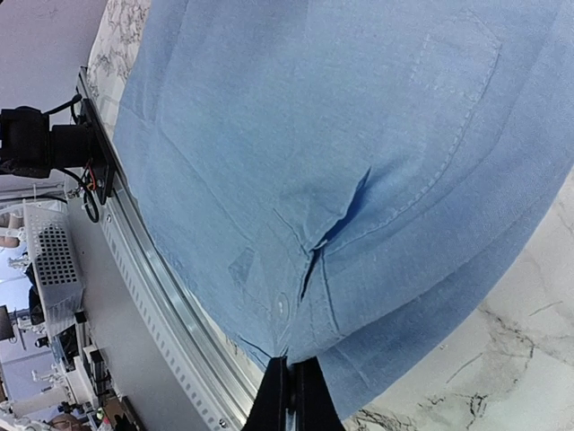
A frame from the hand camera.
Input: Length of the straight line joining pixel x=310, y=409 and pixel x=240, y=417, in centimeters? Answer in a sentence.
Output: That's roughly 20.3 centimetres.
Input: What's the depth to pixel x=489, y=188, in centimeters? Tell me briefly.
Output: Around 9.1 centimetres.
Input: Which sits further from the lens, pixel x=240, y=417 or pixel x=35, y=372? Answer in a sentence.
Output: It's pixel x=35, y=372.
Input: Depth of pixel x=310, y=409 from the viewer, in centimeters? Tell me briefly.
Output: About 6.2 centimetres.
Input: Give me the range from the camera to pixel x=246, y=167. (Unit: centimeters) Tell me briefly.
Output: Maybe 17.6 centimetres.
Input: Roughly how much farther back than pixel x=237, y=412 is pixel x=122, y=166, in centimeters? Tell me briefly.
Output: Close to 8.7 centimetres.
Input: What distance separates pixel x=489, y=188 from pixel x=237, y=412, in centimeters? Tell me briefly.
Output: Looks like 24.3 centimetres.
